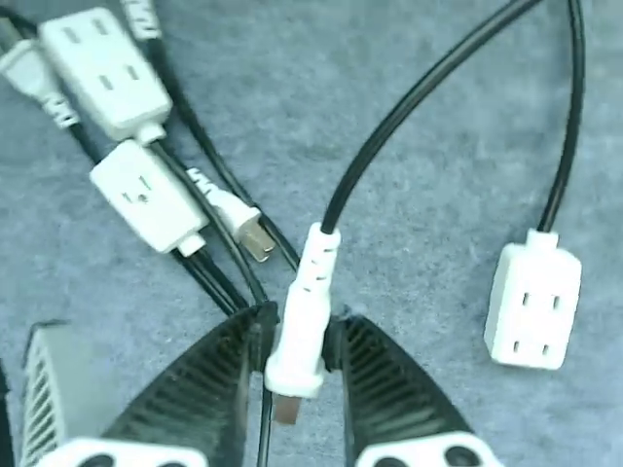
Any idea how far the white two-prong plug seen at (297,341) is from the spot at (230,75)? about 5.4 inches
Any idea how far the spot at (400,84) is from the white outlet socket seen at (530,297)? about 4.1 inches
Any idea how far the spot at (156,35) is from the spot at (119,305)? about 5.6 inches
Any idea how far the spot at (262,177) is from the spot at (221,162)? about 0.8 inches
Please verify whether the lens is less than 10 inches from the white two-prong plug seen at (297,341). yes
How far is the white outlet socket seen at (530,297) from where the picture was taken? about 7.0 inches
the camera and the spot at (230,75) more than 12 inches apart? no
